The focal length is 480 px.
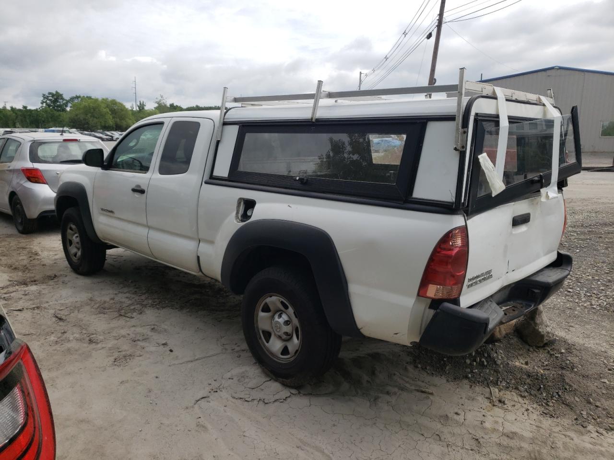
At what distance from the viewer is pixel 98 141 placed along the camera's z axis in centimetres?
923

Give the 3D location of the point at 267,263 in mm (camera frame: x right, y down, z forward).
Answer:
(-294, 250, 3586)

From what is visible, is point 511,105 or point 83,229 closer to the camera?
point 511,105

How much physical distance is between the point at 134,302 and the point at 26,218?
4338 mm

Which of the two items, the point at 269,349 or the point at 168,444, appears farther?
the point at 269,349

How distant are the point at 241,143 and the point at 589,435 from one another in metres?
3.03

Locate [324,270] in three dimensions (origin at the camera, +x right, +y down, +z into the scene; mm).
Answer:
(109, 245, 2889)

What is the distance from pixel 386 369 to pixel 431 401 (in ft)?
1.48

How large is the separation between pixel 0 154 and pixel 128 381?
24.4 ft

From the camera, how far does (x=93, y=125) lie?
66438 mm

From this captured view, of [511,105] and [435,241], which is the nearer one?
[435,241]

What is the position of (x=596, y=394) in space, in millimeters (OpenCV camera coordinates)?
(1970, 1123, 3254)

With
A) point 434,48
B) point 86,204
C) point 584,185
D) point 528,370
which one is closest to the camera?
point 528,370

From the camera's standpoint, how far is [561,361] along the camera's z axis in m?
3.65

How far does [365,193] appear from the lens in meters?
2.82

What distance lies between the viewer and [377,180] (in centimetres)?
280

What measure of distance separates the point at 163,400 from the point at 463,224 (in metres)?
2.26

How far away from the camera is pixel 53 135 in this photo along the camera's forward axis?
333 inches

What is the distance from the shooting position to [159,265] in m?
6.32

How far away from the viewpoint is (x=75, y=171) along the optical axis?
5.56 meters

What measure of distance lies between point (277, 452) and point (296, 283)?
39.6 inches

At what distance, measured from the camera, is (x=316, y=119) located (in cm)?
318

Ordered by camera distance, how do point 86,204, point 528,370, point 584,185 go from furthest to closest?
point 584,185
point 86,204
point 528,370
